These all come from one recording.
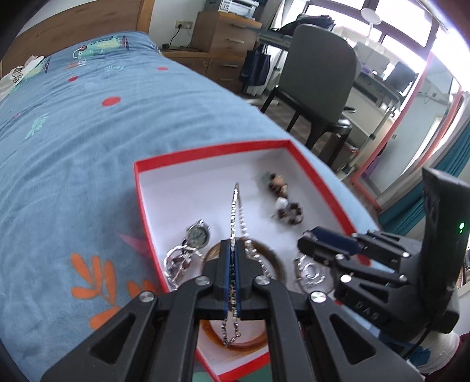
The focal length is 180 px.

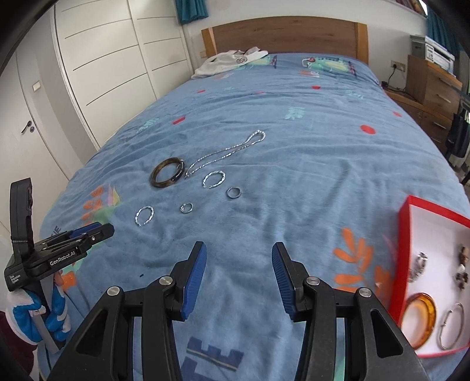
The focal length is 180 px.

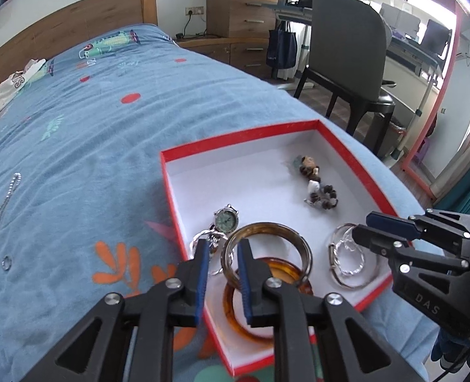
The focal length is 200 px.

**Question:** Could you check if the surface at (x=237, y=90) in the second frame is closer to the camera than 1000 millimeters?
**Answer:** Yes

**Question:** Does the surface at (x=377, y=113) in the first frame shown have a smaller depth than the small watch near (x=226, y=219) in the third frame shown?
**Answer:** No

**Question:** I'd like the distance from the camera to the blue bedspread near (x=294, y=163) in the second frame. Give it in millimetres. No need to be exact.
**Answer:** ~286 millimeters

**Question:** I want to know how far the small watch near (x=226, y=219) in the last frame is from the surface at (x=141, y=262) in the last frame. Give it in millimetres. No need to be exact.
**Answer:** ~86 millimeters

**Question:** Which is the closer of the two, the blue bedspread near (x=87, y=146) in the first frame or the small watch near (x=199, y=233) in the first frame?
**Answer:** The small watch

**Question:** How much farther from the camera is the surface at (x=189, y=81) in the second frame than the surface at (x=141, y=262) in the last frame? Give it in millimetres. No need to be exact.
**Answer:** 973 millimeters

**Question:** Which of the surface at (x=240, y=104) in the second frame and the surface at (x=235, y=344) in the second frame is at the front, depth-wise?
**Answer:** The surface at (x=235, y=344) in the second frame

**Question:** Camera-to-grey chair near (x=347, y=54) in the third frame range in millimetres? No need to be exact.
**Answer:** ~601 millimeters

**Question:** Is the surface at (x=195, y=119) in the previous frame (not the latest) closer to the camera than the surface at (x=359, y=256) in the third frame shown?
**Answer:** No

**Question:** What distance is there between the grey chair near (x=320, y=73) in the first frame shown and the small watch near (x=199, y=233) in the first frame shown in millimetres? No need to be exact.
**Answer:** ~881 millimeters

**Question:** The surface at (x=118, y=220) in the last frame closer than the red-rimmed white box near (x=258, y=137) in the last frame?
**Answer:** Yes

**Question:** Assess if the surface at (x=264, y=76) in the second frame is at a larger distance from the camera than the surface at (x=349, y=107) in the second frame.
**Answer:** Yes

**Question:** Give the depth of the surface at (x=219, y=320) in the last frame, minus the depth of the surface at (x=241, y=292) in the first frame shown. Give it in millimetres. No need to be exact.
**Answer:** 57 millimeters

